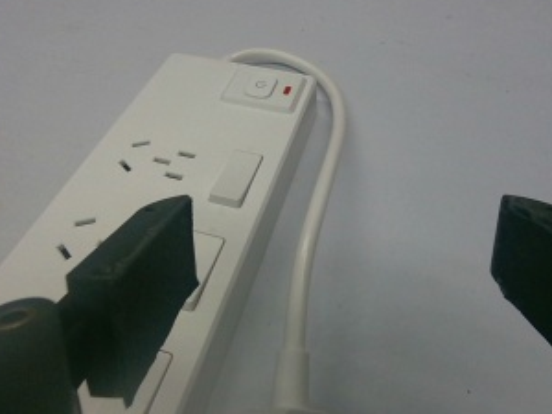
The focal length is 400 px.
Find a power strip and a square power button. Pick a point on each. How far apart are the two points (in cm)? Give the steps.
Power strip: at (205, 140), depth ≈ 18.5 cm
Square power button: at (262, 87), depth ≈ 20.4 cm
Offset in the image plane ≈ 3.8 cm
Depth offset = 20.4 - 18.5 = 1.9 cm
Total distance = sqrt(offset in the image plane^2 + depth offset^2) = sqrt(3.8^2 + 1.9^2) = 4.2 cm
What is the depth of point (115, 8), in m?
0.30
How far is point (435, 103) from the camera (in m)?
0.24
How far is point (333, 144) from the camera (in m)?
0.19
